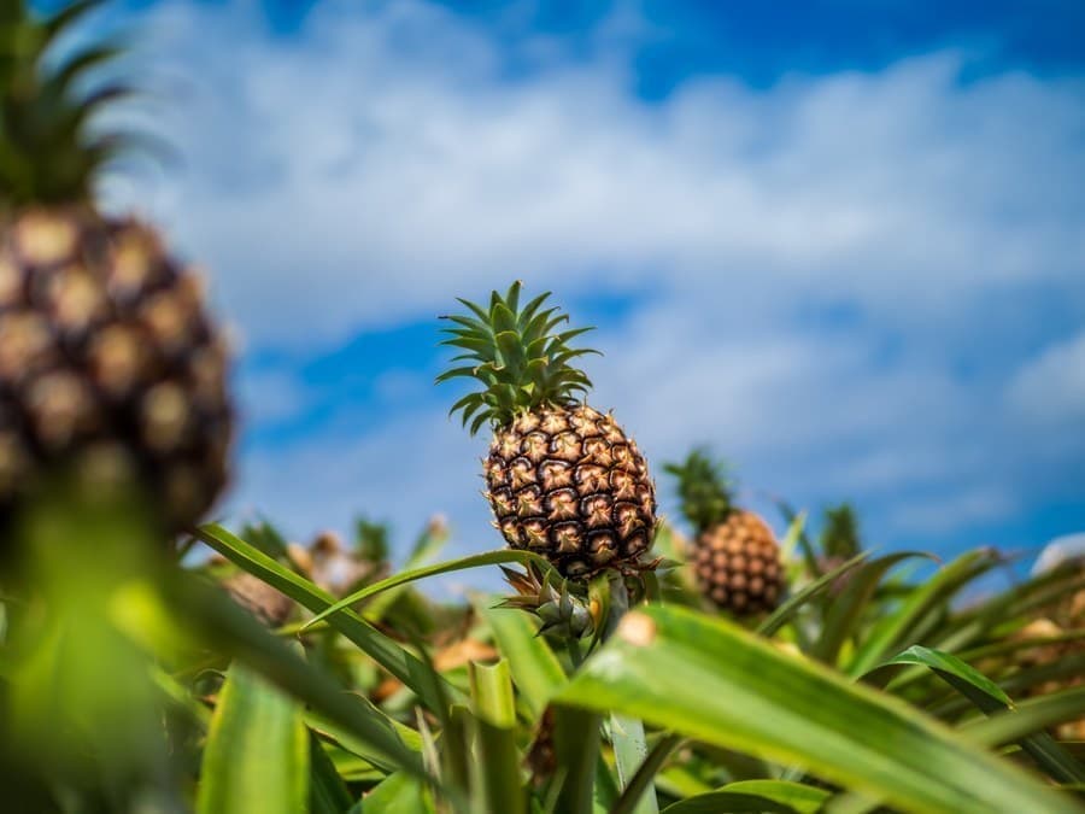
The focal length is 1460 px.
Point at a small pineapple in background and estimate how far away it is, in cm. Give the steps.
Location: (551, 441)
Edge pixels: (491, 297), (611, 567)
Span in pixels = √((611 - 491)² + (567 - 297)²) = 295 px
Physical span ≈ 24.4 cm
Depth = focal length · physical span / span in pixels = 1460 · 24.4 / 295 = 120.8 cm
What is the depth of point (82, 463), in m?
0.82
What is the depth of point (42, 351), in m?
0.81
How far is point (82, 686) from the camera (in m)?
0.80
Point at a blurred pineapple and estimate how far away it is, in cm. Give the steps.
Location: (727, 540)
Edge pixels: (687, 456), (761, 612)
Span in pixels = √((761 - 687)² + (612 - 456)²) = 173 px
Physical span ≈ 21.7 cm
Depth = focal length · physical span / span in pixels = 1460 · 21.7 / 173 = 183.1 cm
